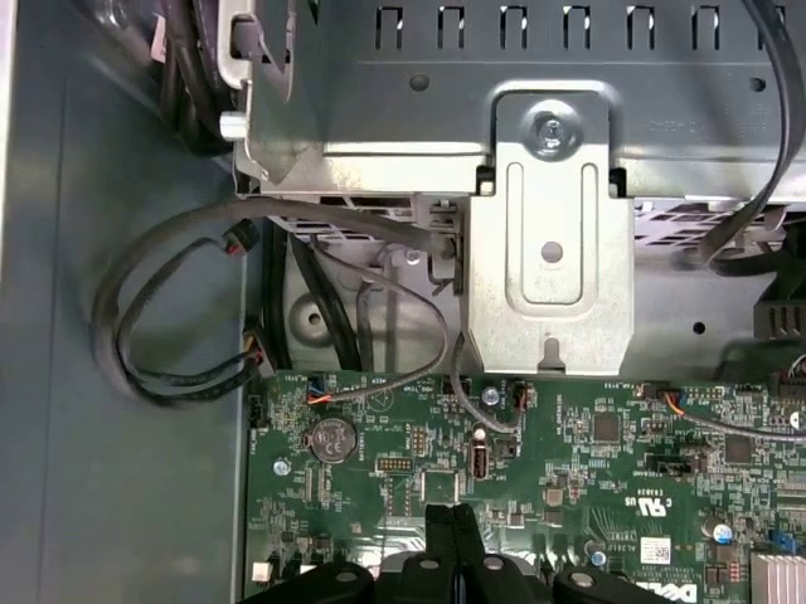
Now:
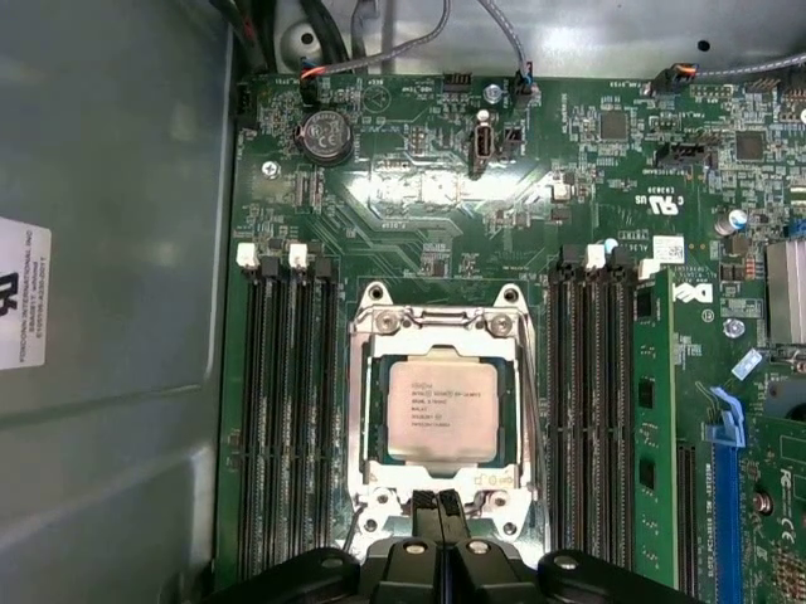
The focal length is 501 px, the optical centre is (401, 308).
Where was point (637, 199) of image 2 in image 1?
[627, 501]
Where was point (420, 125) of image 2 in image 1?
[420, 425]
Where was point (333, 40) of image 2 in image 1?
[338, 326]
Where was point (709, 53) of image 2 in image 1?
[704, 335]
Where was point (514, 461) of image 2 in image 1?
out of view
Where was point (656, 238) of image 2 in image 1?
[644, 539]
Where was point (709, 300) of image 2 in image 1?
[693, 600]
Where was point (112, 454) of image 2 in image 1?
out of view
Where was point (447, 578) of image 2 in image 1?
on the gripper
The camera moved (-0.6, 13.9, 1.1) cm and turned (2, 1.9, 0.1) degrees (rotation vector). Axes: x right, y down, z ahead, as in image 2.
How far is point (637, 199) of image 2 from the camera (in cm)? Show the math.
Same point in image 1: (627, 501)
Lens distortion: small
Without the rotation = (627, 501) rotated by (-2, -1.9, -0.1) degrees = (611, 518)
Shift in y = 518 − 199 = 319 px
Pixels from centre = 518 − 308 = 210 px
Depth = (focal length × move down − pixels from centre × move ahead) / shift = (501 × 13.9 − 210 × 1.1) / 319 = (6963.9 − 231) / 319 = 6732.9 / 319 = 21.1 cm
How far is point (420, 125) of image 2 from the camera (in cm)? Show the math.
Same point in image 1: (420, 425)
Lens distortion: small
Without the rotation = (420, 425) rotated by (-2, -1.9, -0.1) degrees = (404, 443)
Shift in y = 443 − 125 = 318 px
Pixels from centre = 443 − 308 = 135 px
Depth = (focal length × move down − pixels from centre × move ahead) / shift = (501 × 13.9 − 135 × 1.1) / 318 = (6963.9 − 148.5) / 318 = 6815.4 / 318 = 21.4 cm
